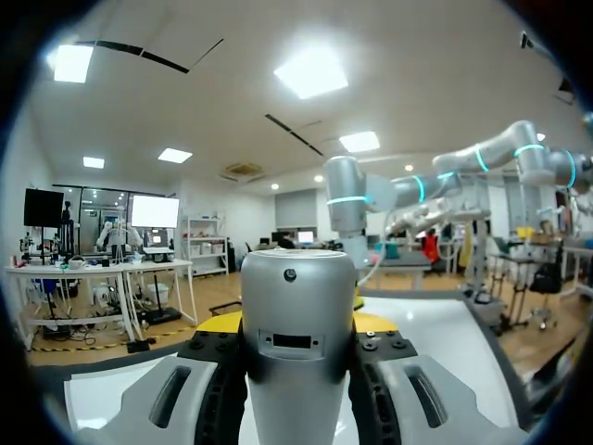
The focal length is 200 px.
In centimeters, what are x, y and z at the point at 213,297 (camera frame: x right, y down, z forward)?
(-146.4, 113.7, 292.5)

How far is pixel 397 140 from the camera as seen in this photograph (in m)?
2.91

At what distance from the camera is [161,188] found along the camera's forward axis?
461.5 cm

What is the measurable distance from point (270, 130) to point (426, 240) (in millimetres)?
3829

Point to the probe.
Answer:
(296, 342)

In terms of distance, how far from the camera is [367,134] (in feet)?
9.27

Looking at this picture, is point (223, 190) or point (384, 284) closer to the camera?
point (384, 284)

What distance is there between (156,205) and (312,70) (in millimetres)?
2227

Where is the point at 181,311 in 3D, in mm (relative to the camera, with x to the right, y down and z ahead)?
(-1525, 1042, 2008)

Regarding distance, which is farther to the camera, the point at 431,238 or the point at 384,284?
the point at 431,238

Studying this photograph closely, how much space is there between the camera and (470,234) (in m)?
3.10

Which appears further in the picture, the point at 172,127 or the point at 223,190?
the point at 223,190

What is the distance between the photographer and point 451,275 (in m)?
3.33

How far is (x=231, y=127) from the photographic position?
255.3cm

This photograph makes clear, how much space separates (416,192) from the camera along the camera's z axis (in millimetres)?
569

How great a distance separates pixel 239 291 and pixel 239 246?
7.951ft

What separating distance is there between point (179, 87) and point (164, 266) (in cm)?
197.4

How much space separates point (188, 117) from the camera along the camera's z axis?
6.809 ft
